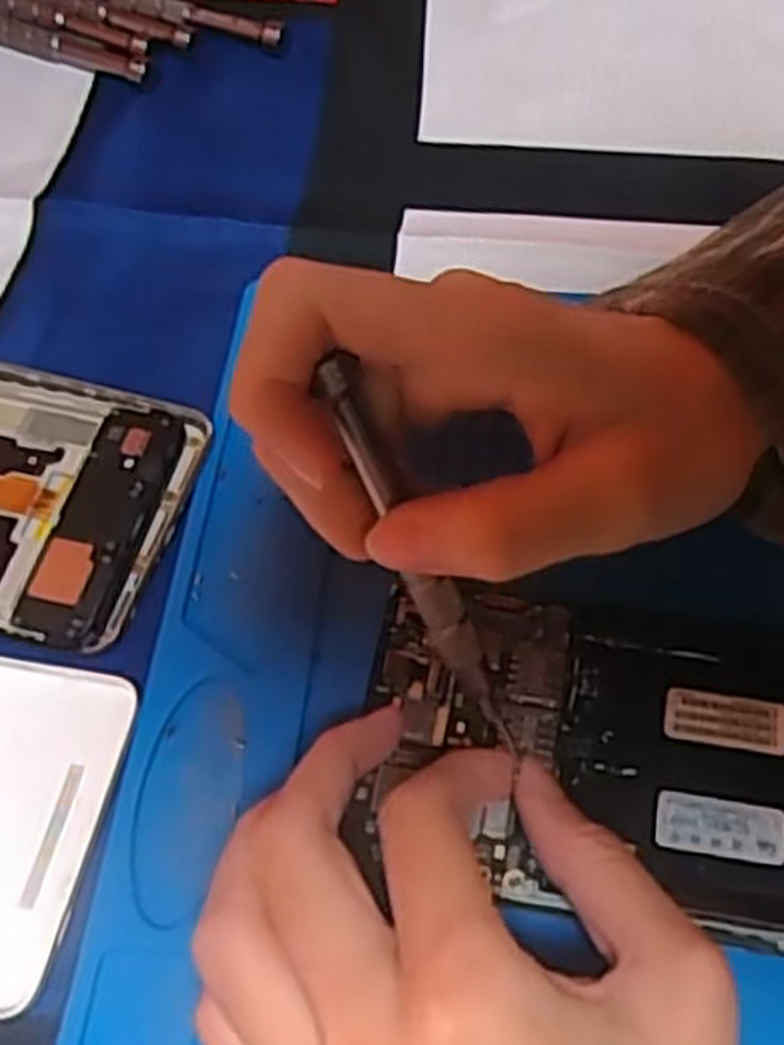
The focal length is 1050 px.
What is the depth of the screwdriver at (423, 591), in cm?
21.9
